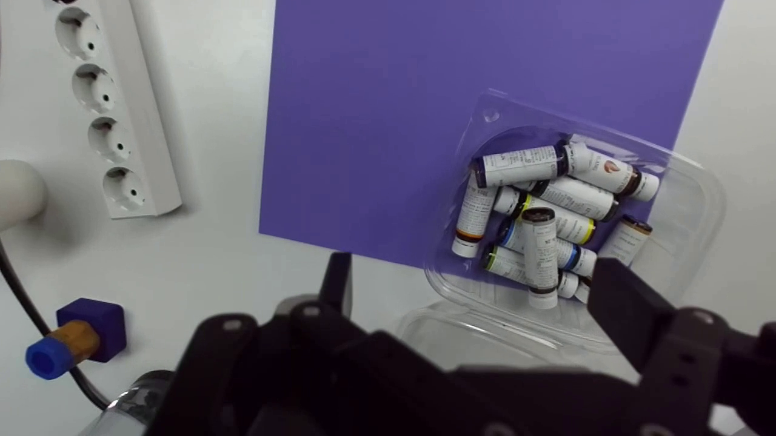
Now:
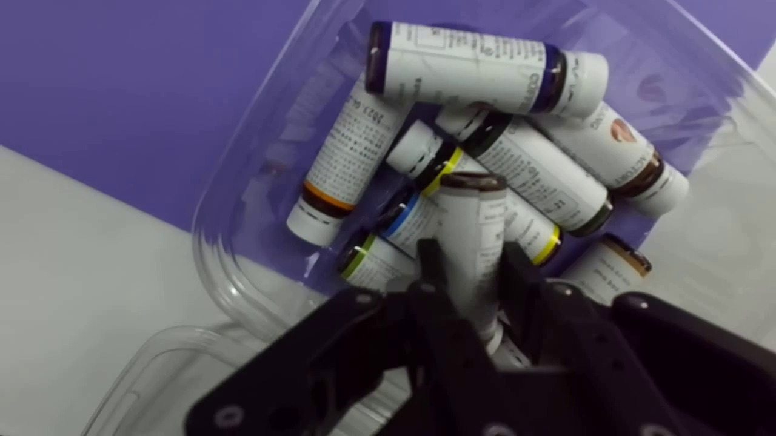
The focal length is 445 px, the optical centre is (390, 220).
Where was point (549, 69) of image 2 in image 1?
[559, 158]
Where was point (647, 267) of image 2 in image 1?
[649, 229]
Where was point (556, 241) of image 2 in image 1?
[593, 227]
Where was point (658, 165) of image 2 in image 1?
[637, 175]
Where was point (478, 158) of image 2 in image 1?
[540, 197]
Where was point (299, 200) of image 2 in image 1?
[456, 238]
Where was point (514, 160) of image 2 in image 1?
[558, 195]
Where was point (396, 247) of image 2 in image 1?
[510, 249]
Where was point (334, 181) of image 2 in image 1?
[471, 227]
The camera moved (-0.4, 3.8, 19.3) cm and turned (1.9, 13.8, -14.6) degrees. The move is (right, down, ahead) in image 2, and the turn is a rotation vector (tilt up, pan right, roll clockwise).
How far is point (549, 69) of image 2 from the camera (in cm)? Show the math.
In image 1: (559, 158)
Lens distortion: small
With the camera's turn undone = (559, 158) rotated by (-1.9, -13.8, 14.6) degrees = (453, 205)
Disparity in y = 205 - 69 = 136 px
Pixels from centre = 205 - 220 = -15 px
Depth = (focal length * move down - pixels from centre * move ahead) / disparity = (445 * 3.8 - (-15) * 19.3) / 136 = (1691 - (-289.5)) / 136 = 1980.5 / 136 = 14.6 cm
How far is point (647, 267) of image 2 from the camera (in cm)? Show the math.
In image 1: (649, 229)
Lens distortion: small
With the camera's turn undone = (649, 229) rotated by (-1.9, -13.8, 14.6) degrees = (512, 288)
Disparity in x = 512 - 647 = -135 px
Pixels from centre = 512 - 390 = 122 px
Depth = (focal length * move right - pixels from centre * move ahead) / disparity = (445 * (-0.4) - 122 * 19.3) / (-135) = (-178 - 2354.6) / (-135) = -2532.6 / (-135) = 18.8 cm
